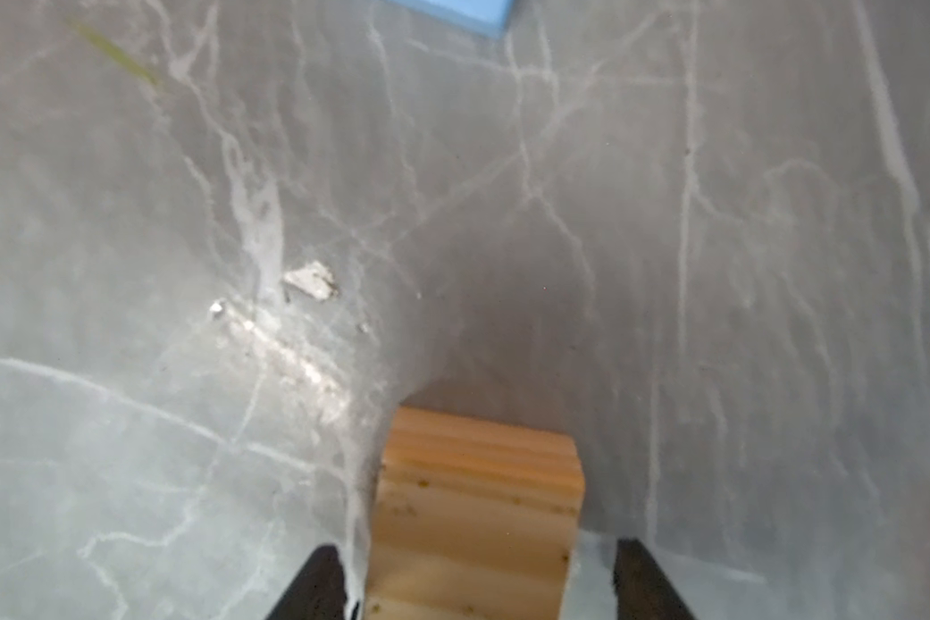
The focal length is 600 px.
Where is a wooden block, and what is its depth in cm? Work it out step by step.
Location: (479, 492)
Edges: (372, 517), (570, 552)
Span in the image = √((570 − 372)² + (552 − 517)²) = 201 px
Physical span ≈ 3.0 cm
Depth = focal length × physical span / span in the image = 600 × 3.0 / 201 = 9.0 cm
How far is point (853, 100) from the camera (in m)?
0.090
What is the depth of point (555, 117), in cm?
9.1
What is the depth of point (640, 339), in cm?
9.7
